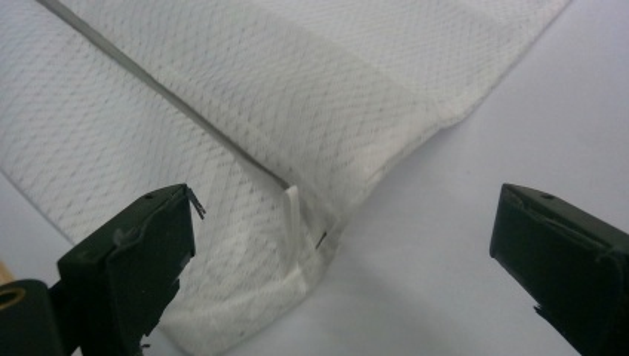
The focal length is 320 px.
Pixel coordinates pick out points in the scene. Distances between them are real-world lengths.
- For the log: distance between the spot at pixel 554,297 and the spot at pixel 472,138? Tell me briefly.
- approx 12.9 cm
- For the spot at pixel 327,128 and the spot at pixel 554,297, which is farther from the camera? Tell me briefly.
- I think the spot at pixel 327,128.
- Find the distance between the spot at pixel 565,180 and the camera. Tell me briefly.
- It's about 17.3 cm away.
